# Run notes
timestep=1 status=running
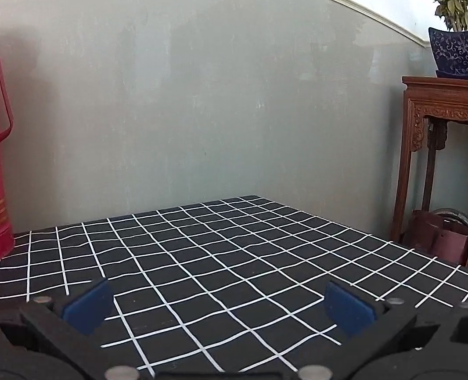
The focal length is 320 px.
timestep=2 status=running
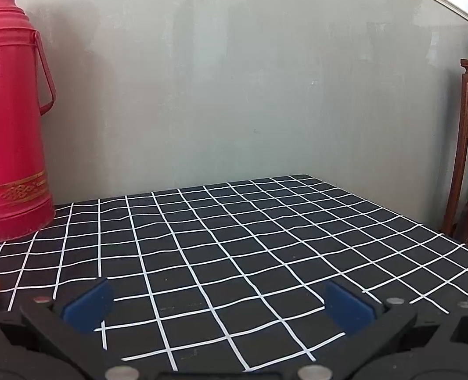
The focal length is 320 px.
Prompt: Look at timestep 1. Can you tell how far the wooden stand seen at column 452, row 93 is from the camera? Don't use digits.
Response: Seventy-three centimetres.

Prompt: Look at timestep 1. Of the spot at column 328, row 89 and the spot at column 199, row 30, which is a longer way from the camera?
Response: The spot at column 328, row 89.

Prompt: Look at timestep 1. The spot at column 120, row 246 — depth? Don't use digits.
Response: Forty-three centimetres.

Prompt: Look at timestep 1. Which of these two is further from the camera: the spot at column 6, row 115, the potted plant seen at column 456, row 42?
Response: The potted plant seen at column 456, row 42.

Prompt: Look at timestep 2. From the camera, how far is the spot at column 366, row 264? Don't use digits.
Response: Thirty-two centimetres.

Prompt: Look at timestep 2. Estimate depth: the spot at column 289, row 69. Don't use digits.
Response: Sixty-two centimetres.

